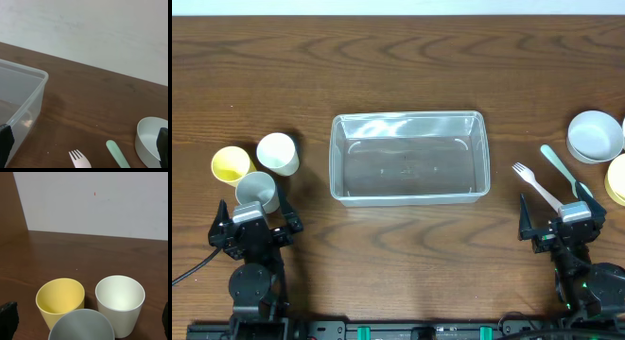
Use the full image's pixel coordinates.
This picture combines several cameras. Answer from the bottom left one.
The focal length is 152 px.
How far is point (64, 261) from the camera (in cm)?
48.3
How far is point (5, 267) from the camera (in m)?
0.48
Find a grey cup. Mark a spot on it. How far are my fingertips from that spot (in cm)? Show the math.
Where the fingertips would meet: at (87, 309), depth: about 9.5 cm
Grey cup: at (81, 326), depth: about 22.5 cm
Forward = object depth - fingertip depth = 22.5 - 9.5 = 13.0 cm
Right of the fingertips: about -1.0 cm
Down from the fingertips: about 7.1 cm
Total distance = sqrt(forward^2 + right^2 + down^2) = sqrt(13.0^2 + (-1.0)^2 + 7.1^2) = 14.8 cm
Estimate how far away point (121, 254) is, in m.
0.50
